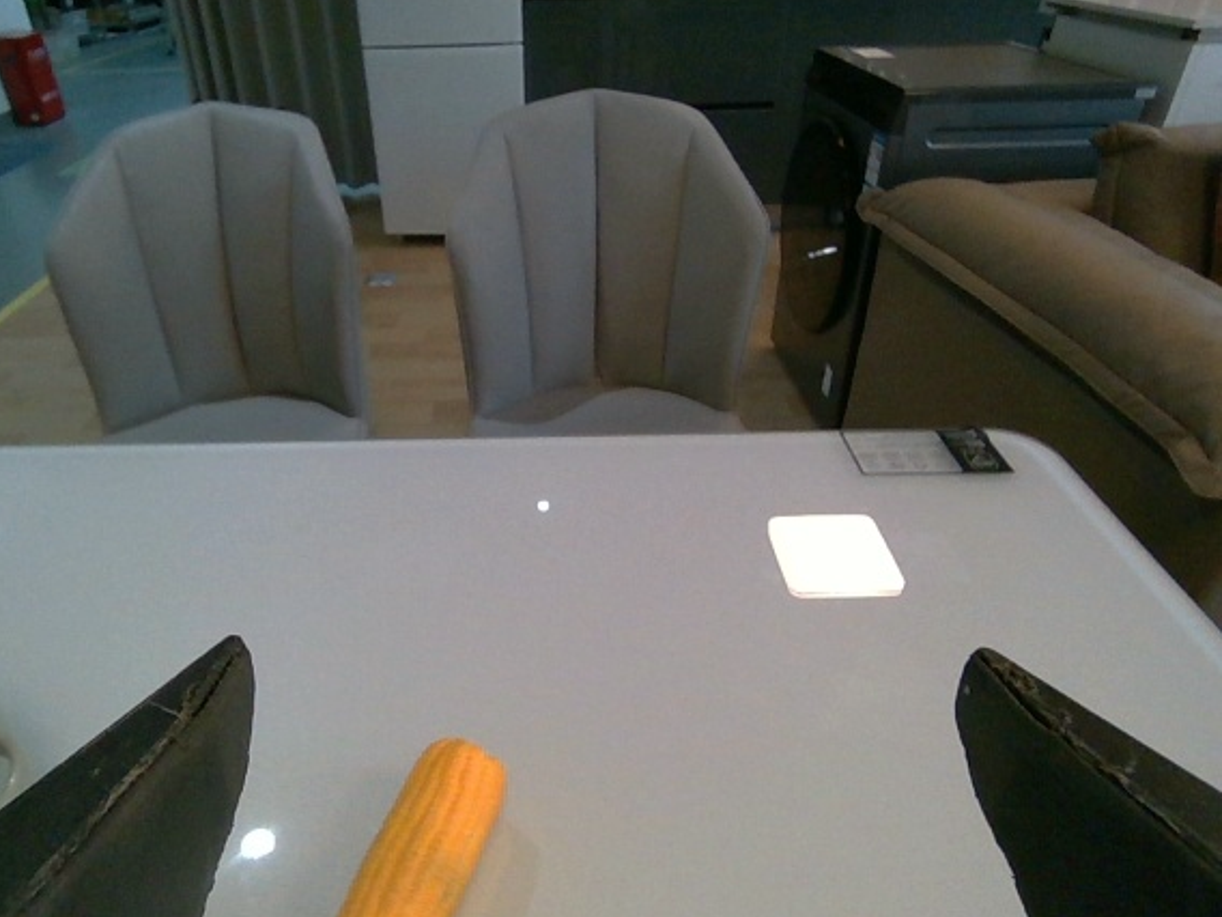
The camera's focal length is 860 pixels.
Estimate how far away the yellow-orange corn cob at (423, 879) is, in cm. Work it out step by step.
Physical size ≈ 4.7 cm
Endpoints: (368, 854), (460, 896)
Size in the image = √((460 - 368)² + (896 - 854)²) = 101 px
Depth = focal length × physical size / size in the image = 860 × 4.7 / 101 = 40.0 cm
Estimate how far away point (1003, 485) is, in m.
0.756
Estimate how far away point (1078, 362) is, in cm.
118.0
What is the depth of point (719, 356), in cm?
125.0
